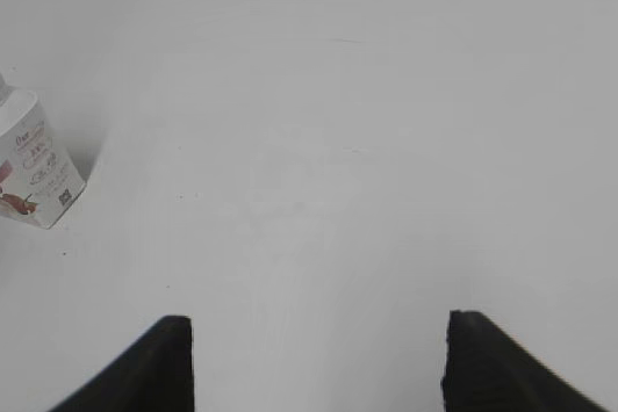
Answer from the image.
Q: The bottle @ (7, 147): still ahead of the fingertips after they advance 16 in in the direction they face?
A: no
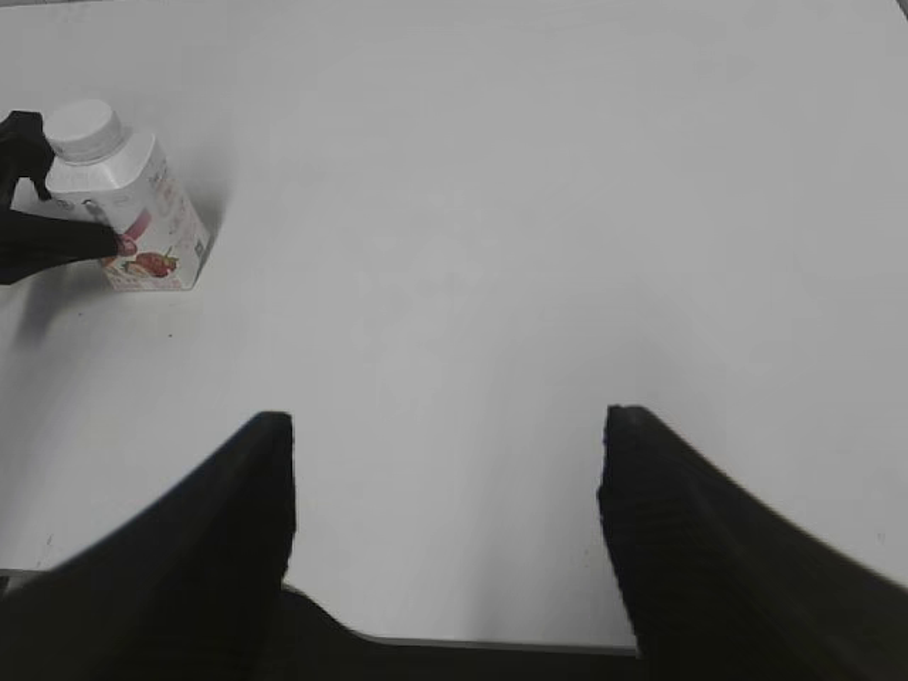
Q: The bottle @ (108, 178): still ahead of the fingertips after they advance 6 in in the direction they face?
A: yes
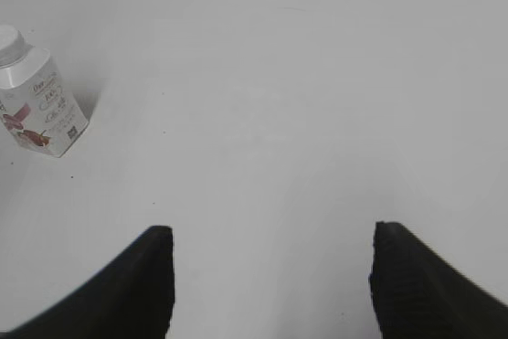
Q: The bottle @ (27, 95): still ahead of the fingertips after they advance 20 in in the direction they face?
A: no
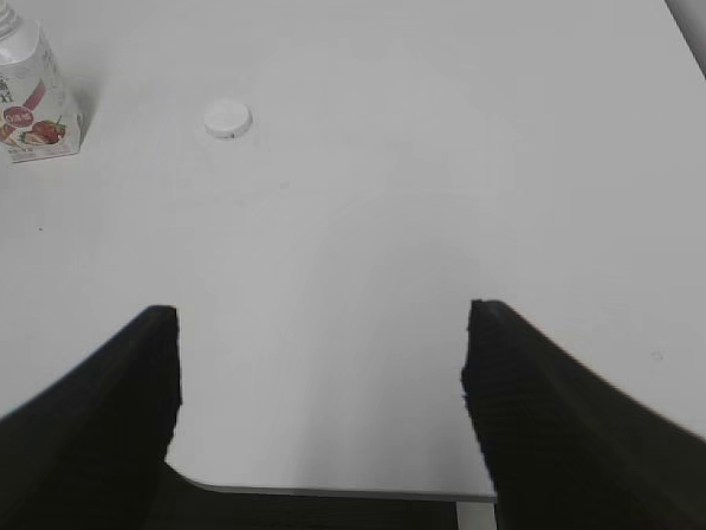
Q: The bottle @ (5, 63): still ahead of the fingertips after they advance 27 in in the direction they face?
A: no
